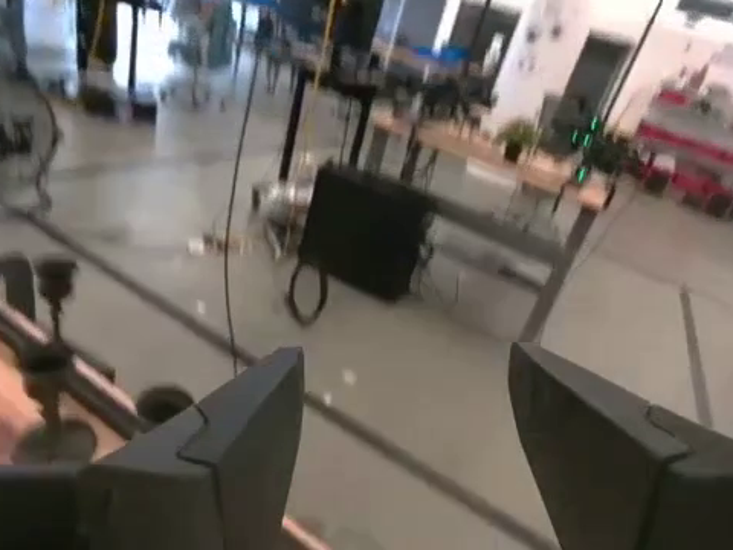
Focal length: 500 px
real distance the spot at <48, 231> to the spot at <658, 77> = 5.17 m.
real distance the spot at <34, 52> to the spot at <359, 220> = 3.87 m.
real distance the spot at <678, 200> to the spot at <420, 440> = 4.72 m.
distance camera to the spot at <678, 200> = 5.12 m.
additional distance the spot at <48, 231> beyond the spot at <420, 440> = 0.55 m.
nearest pick (the spot at <512, 515>, the spot at <658, 77>) = The spot at <512, 515>.
the spot at <34, 52> camera depth = 4.35 m.
